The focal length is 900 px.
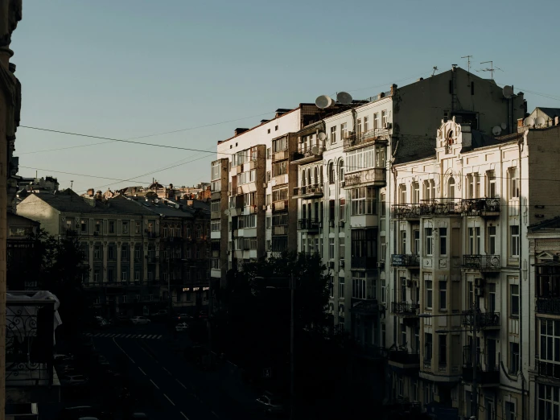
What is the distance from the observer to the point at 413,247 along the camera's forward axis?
5675 cm

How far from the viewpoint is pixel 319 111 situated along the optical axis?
78.3 m

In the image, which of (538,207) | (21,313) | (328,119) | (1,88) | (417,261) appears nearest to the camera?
(1,88)

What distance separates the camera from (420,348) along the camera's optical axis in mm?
54190

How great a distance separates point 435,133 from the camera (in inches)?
2417

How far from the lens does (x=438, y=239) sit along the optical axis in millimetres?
52225

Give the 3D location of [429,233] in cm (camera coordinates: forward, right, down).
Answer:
(5385, 890, 141)

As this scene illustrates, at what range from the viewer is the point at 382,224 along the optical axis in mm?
61591

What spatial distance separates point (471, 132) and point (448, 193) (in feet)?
12.6

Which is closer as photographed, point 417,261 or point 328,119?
point 417,261

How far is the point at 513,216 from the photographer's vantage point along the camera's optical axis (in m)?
47.5

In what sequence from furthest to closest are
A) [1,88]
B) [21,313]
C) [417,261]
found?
[417,261], [21,313], [1,88]

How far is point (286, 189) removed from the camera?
79.3 metres

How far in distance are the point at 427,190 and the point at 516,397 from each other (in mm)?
14755

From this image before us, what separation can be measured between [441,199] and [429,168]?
3.13m

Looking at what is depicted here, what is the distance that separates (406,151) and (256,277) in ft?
43.2

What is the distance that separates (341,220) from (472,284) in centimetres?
1818

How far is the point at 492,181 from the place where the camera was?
49578 mm

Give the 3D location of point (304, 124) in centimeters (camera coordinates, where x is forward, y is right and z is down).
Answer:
(7820, 213, -742)

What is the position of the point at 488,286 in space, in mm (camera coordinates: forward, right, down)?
(49859, 11521, 4240)

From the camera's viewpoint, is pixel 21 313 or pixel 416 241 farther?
pixel 416 241

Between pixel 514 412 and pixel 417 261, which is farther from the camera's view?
pixel 417 261

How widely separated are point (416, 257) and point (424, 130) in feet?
33.6
